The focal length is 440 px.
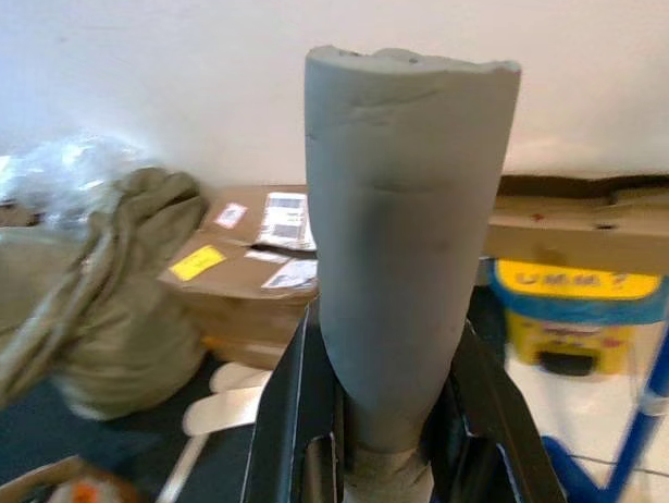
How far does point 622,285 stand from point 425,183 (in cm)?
73.0

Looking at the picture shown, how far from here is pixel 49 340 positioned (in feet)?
2.811

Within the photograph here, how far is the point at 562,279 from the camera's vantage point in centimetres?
69.4

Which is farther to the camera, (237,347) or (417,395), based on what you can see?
(237,347)

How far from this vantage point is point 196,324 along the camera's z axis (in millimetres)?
1025

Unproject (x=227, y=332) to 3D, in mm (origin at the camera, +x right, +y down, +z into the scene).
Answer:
(-240, 182, 997)

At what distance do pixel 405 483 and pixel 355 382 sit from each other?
0.032m

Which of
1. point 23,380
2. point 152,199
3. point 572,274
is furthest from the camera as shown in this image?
point 152,199

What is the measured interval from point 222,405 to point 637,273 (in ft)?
2.870

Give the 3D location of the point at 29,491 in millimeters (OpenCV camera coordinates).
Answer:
(-590, 464, 868)

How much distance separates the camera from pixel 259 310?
2.892 feet

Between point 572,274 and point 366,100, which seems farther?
point 572,274

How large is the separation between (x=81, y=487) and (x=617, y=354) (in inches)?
39.90

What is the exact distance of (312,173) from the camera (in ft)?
0.224

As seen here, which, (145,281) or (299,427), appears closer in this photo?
(299,427)

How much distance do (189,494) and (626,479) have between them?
2.622 feet

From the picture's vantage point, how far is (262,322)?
0.915m

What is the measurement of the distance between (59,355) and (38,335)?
0.067 m

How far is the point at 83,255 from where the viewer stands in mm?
913

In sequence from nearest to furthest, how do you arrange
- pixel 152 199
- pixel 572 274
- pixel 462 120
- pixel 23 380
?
1. pixel 462 120
2. pixel 572 274
3. pixel 23 380
4. pixel 152 199

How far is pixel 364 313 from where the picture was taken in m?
0.060

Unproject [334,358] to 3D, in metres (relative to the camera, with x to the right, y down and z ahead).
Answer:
(0.000, 0.016, 0.068)

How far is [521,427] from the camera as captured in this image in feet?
0.213
